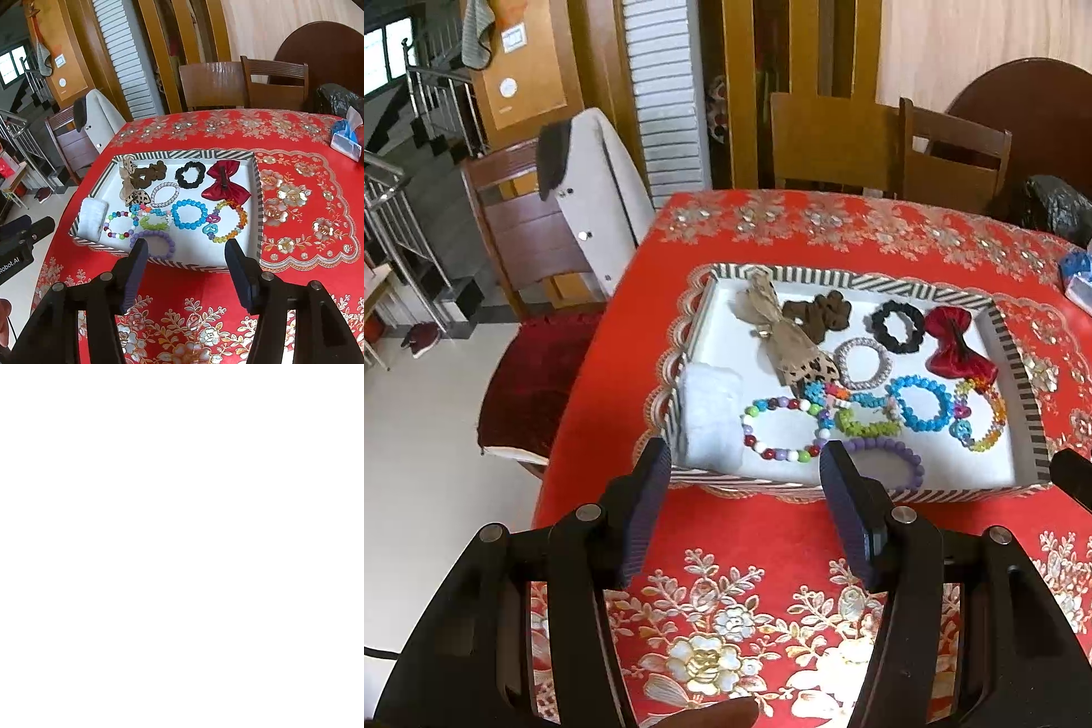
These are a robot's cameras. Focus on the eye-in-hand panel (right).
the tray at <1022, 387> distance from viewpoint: 247 mm.
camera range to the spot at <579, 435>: 288 mm.
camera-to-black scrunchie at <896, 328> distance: 335 mm.
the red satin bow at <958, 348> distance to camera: 296 mm.
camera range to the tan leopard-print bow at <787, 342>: 295 mm.
